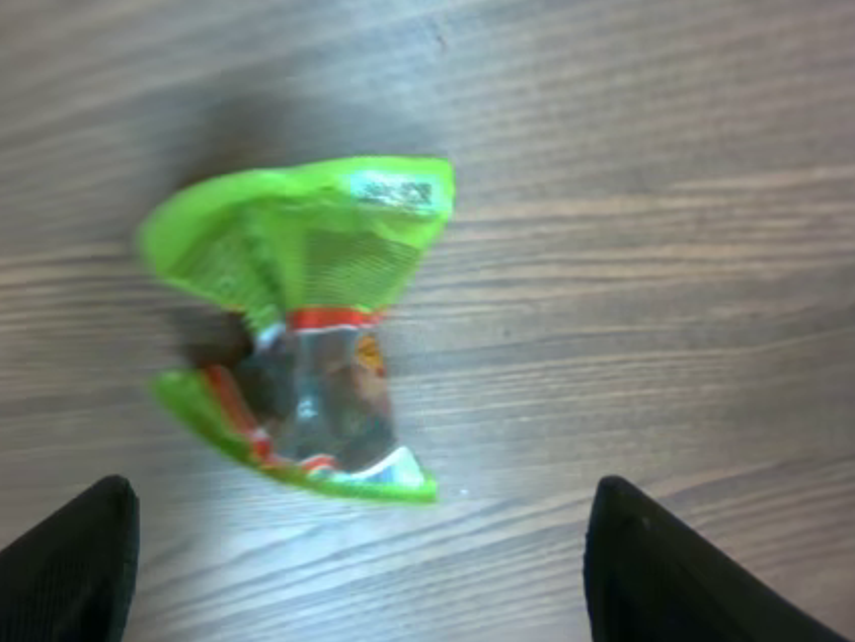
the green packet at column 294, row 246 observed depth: 27.5 centimetres.
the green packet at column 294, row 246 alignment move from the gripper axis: Left: 2.4 centimetres, down: 3.6 centimetres.
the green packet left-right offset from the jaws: Left: 2.4 centimetres.
